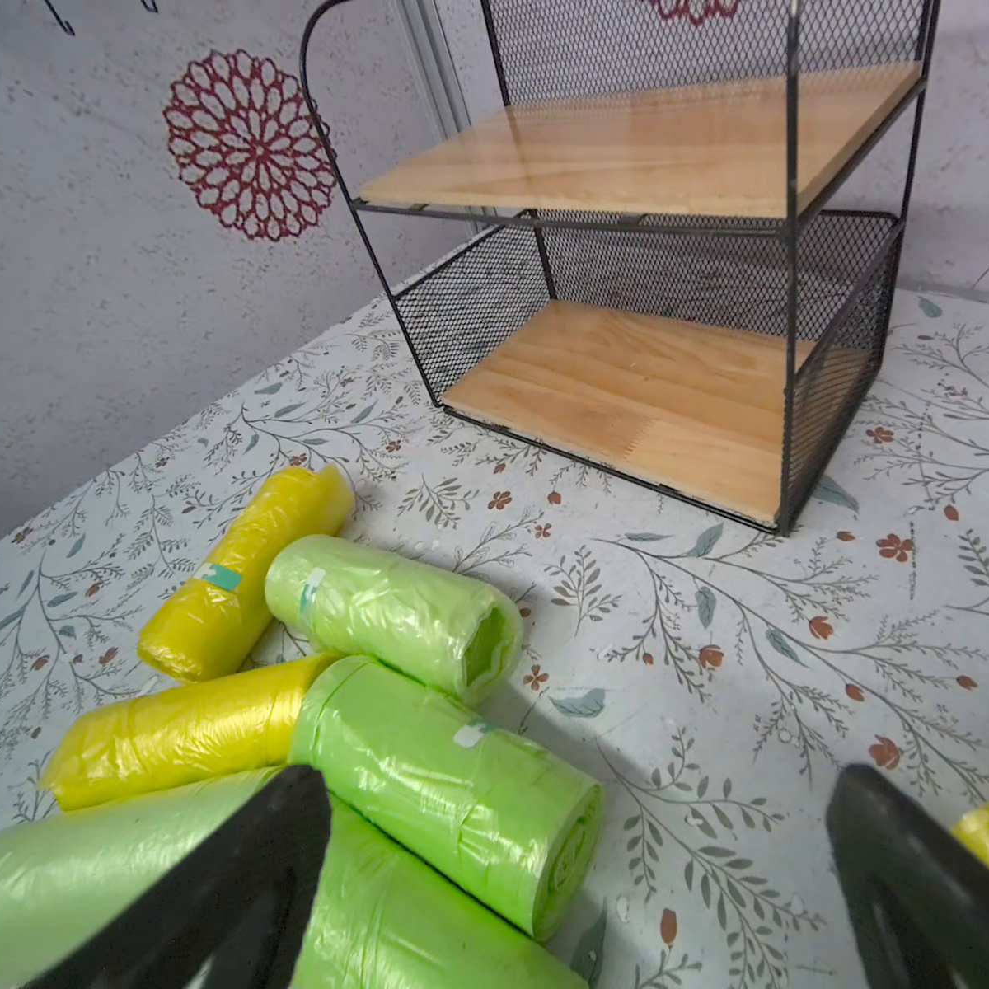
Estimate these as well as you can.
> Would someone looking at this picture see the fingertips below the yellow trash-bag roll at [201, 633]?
Yes.
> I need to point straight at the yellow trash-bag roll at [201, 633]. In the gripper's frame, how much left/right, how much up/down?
0.207 m to the left, then 0.115 m down.
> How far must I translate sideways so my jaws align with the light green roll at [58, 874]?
0.209 m to the left.
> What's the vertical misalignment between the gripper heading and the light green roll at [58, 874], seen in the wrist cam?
0.141 m down.
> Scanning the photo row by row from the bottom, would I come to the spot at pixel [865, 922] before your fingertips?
Yes.
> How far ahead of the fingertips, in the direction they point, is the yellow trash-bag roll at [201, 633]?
0.171 m.
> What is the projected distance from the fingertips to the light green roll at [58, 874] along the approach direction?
0.068 m.
